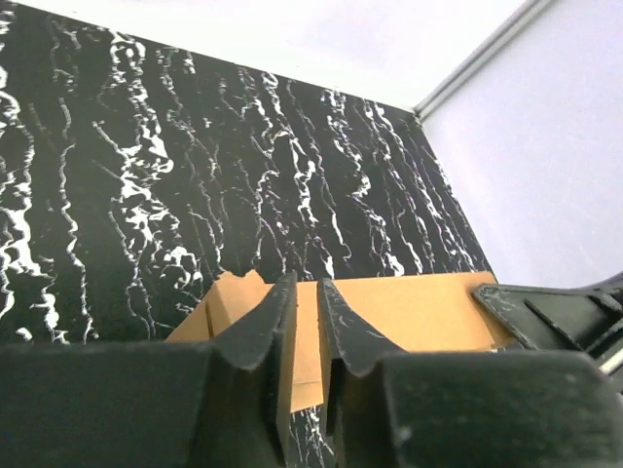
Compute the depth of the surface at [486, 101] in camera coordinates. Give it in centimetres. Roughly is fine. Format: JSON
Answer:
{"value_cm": 78}
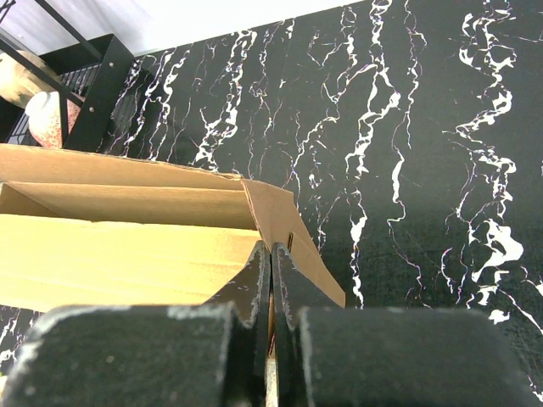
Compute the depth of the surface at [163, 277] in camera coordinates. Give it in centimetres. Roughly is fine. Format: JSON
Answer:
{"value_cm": 18}
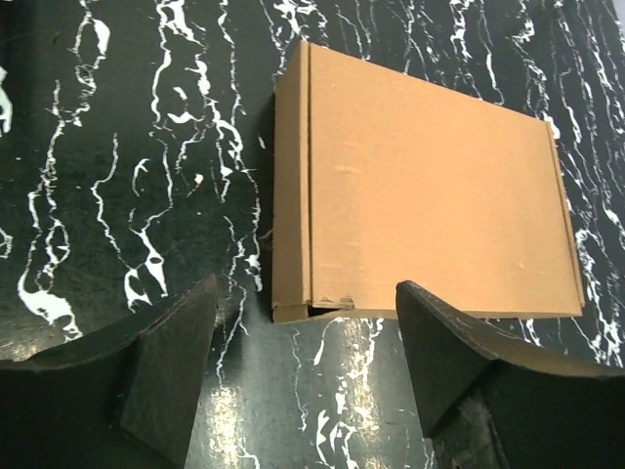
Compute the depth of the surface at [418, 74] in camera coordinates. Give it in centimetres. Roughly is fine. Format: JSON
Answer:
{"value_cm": 39}
